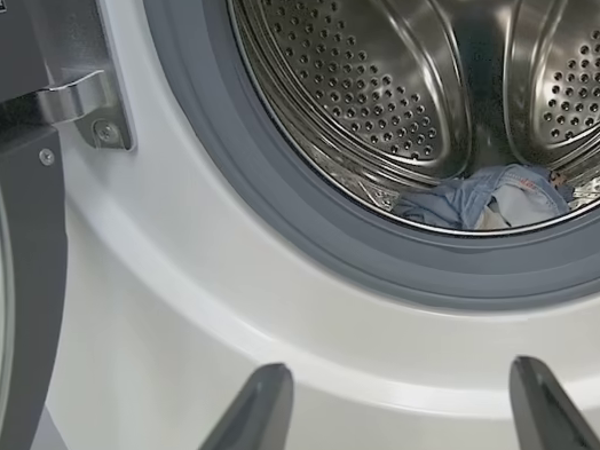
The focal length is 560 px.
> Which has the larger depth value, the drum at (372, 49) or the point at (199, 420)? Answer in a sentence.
Comparing the point at (199, 420) and the drum at (372, 49), the more distant object is the drum at (372, 49).
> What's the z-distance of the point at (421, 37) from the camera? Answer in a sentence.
The distance from the camera to the point at (421, 37) is 54.3 cm.
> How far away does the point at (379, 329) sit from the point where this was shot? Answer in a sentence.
The point at (379, 329) has a depth from the camera of 34.7 cm.
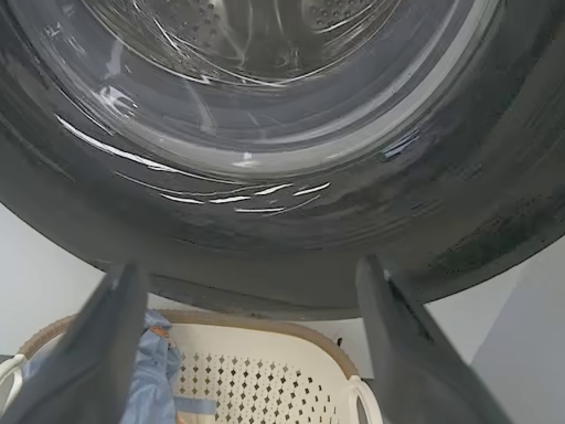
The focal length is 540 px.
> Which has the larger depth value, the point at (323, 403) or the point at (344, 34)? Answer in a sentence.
Comparing the point at (344, 34) and the point at (323, 403), the more distant object is the point at (323, 403).
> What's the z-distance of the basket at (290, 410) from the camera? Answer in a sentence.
The distance from the camera to the basket at (290, 410) is 53.0 cm.
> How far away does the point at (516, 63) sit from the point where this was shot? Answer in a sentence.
The point at (516, 63) has a depth from the camera of 32.9 cm.
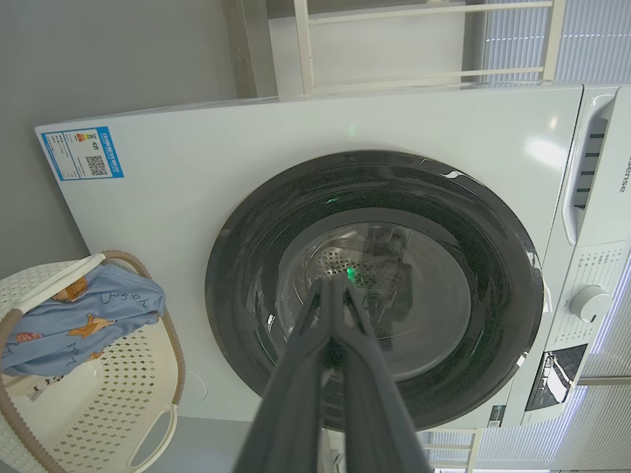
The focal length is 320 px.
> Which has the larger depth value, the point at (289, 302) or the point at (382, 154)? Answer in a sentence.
Comparing the point at (382, 154) and the point at (289, 302), the more distant object is the point at (289, 302).
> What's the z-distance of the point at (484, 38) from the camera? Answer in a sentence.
The distance from the camera to the point at (484, 38) is 82.7 cm.
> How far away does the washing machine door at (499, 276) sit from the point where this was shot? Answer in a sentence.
The washing machine door at (499, 276) has a depth from the camera of 39.8 cm.
